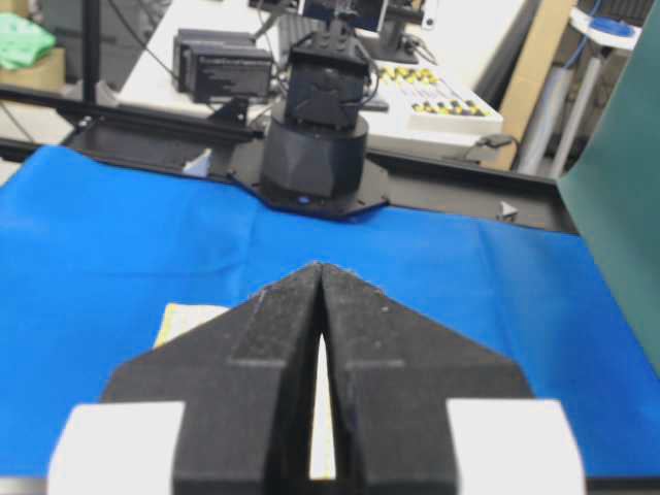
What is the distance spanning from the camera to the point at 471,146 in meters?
1.12

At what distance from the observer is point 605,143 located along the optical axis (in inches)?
28.86

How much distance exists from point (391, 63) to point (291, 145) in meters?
0.75

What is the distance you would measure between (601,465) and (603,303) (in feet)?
0.83

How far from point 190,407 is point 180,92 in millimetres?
1085

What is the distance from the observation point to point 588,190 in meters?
0.77

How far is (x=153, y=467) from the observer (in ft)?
0.25

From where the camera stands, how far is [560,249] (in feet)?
2.70

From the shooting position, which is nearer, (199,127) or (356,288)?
(356,288)

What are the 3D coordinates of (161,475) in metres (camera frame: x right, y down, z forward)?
(-0.019, 0.025, 0.077)

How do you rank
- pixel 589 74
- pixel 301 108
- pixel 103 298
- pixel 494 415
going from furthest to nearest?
pixel 589 74, pixel 301 108, pixel 103 298, pixel 494 415

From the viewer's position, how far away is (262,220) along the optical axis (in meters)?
0.76

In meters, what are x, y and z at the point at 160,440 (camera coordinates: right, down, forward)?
(-0.019, 0.021, 0.077)

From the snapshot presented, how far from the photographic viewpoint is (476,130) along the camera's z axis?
3.950 feet

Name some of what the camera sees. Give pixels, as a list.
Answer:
- towel (190,317)

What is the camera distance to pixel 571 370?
617 mm

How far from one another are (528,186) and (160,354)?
0.94 meters

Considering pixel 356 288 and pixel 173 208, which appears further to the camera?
pixel 173 208
